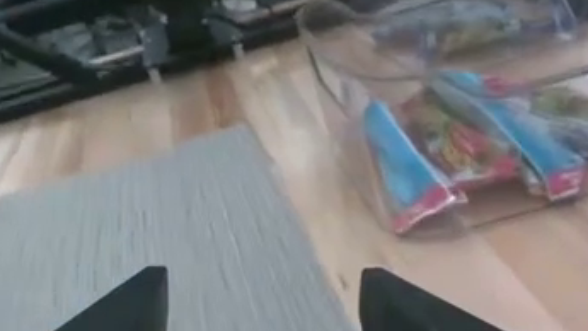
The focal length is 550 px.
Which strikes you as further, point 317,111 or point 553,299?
point 317,111

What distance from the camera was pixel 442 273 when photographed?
306 mm

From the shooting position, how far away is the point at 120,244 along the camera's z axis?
37.8cm

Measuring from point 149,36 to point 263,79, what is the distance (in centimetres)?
17.5

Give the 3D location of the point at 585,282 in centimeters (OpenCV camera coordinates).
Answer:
(13.8, 5.7, 28.5)

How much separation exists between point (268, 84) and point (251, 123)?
0.09 metres

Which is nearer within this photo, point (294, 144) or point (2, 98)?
point (294, 144)

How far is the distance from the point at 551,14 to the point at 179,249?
0.40 meters

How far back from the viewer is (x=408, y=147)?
341mm

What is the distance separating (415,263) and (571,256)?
0.08m

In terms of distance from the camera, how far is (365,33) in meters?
0.59

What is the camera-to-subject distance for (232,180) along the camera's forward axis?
17.00 inches

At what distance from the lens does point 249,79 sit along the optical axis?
2.041 ft

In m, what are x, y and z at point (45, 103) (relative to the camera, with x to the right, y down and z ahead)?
(-0.315, -0.080, 0.668)

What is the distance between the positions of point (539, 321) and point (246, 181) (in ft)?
0.74

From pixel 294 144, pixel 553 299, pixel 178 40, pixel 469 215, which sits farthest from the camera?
pixel 178 40

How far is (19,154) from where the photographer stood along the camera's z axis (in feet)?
1.85

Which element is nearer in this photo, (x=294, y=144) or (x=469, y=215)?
(x=469, y=215)

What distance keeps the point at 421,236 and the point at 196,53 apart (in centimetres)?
43.5

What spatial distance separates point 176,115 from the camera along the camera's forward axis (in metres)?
0.57

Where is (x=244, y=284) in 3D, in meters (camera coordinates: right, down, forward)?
(-0.030, 0.069, 0.322)

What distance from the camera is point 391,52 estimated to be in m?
0.59

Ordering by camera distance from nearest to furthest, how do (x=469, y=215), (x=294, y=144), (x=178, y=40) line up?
(x=469, y=215) → (x=294, y=144) → (x=178, y=40)
